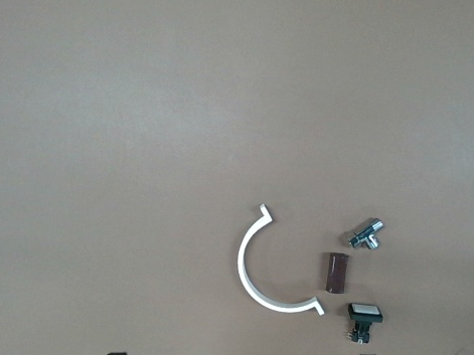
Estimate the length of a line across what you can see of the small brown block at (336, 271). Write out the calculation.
Actual span ≈ 6.4 cm
Edge pixels: (334, 293), (339, 253)
Span in the image = √((339 - 334)² + (293 - 253)²) = 40 px
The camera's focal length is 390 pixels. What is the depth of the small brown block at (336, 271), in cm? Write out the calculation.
Distance from the camera = focal length · actual span / span in the image = 390 · 6.4 / 40 = 62.4 cm
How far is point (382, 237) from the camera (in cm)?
62.9
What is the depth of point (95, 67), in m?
0.600
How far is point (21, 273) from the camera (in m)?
0.654
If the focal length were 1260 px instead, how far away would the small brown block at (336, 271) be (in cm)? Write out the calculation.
Distance from the camera = focal length · actual span / span in the image = 1260 · 6.4 / 40 = 201.6 cm
